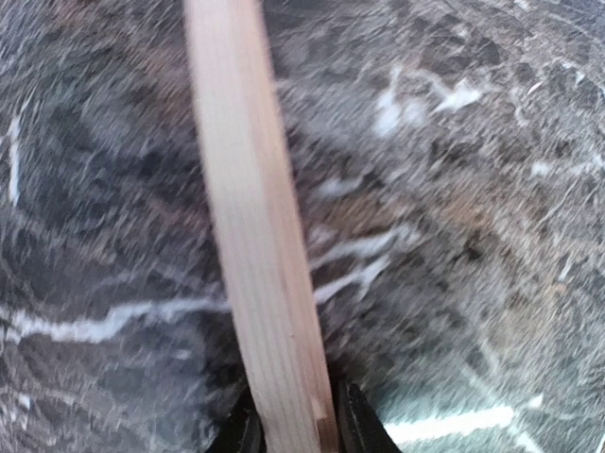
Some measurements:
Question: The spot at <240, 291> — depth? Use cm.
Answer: Approximately 8.3 cm

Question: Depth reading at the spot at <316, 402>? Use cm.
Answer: Approximately 8.1 cm

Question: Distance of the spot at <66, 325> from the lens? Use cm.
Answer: Approximately 9.8 cm

